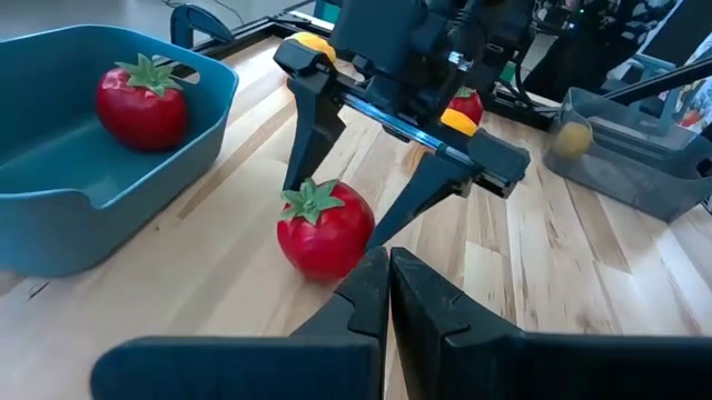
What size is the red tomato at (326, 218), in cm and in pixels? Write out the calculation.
Real span ~ 6.4 cm
Edges: (316, 279), (333, 181)
Span in the image = sqrt((333 - 316)**2 + (279 - 181)**2) = 99 px
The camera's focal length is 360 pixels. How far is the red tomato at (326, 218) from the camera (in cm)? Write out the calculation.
Depth = focal length * real span / span in the image = 360 * 6.4 / 99 = 23.3 cm
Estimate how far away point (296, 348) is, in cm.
3.4
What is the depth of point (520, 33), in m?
0.511
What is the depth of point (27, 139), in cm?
27.6
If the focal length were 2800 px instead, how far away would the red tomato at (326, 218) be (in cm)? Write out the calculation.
Depth = focal length * real span / span in the image = 2800 * 6.4 / 99 = 181.0 cm
